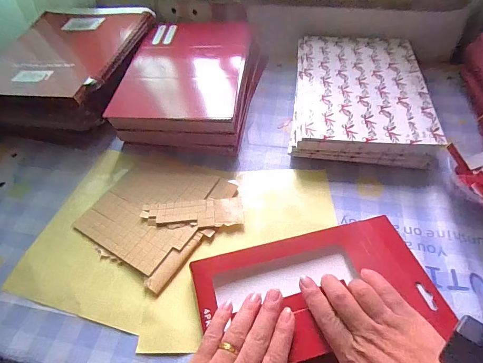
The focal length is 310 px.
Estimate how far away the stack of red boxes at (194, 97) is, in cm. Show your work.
Opposite edges: (116, 89), (256, 89)
Real span ≈ 23.2 cm
Apparent span = 256 - 116 = 140 px
Depth = focal length · real span / apparent span = 310 · 23.2 / 140 = 51.4 cm
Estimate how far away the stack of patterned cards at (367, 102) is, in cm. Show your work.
Opposite edges: (289, 139), (446, 139)
Real span ≈ 24.5 cm
Apparent span = 446 - 289 = 157 px
Depth = focal length · real span / apparent span = 310 · 24.5 / 157 = 48.4 cm
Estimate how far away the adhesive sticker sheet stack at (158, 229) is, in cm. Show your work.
Opposite edges: (117, 261), (210, 174)
Real span ≈ 16.0 cm
Apparent span = √((210 - 117)² + (261 - 174)²) = 127 px
Depth = focal length · real span / apparent span = 310 · 16.0 / 127 = 39.1 cm
